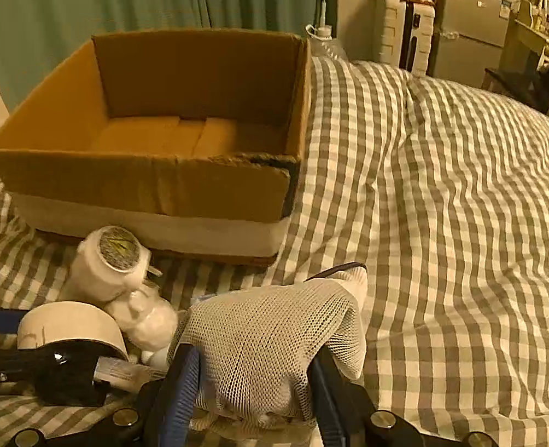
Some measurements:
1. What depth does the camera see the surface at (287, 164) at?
19.8 centimeters
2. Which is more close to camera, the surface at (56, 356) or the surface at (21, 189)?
the surface at (56, 356)
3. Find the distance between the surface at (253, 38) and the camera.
31.0 centimeters
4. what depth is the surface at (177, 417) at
7.5 centimeters
